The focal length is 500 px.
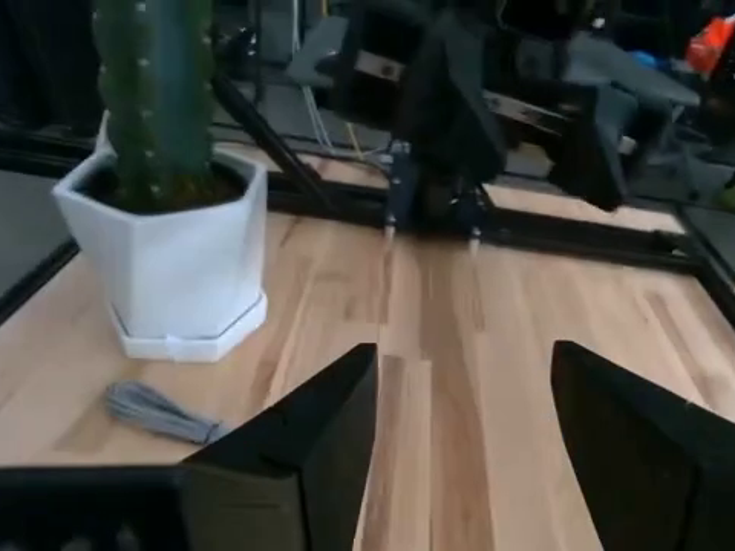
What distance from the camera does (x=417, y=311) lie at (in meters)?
0.506

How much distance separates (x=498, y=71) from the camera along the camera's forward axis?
9.07 inches

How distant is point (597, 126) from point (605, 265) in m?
0.464

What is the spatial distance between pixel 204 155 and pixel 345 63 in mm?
171

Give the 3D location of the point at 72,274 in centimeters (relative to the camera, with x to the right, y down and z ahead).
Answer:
(-27.5, -0.1, 49.9)

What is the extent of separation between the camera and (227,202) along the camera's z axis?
391 mm

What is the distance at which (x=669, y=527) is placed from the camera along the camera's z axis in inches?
2.38

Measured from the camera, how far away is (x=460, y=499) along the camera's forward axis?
0.344 m

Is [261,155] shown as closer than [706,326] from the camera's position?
No

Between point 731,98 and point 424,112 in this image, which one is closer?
point 424,112

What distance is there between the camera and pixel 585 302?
0.545 metres

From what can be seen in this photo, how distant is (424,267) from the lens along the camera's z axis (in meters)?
0.570

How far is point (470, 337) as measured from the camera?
1.578 feet

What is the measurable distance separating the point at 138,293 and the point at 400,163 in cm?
40.4

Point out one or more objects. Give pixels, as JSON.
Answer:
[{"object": "grey cable", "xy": [158, 410]}]

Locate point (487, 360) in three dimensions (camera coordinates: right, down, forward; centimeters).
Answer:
(11.4, 8.0, 45.8)

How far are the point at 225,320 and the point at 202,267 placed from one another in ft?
0.211

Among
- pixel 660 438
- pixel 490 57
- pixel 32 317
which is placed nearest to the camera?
pixel 660 438
